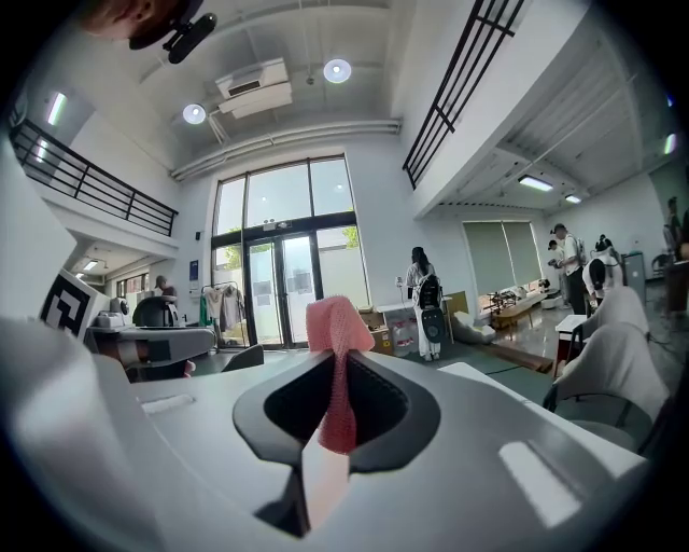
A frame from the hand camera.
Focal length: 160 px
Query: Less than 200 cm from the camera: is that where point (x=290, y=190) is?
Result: No
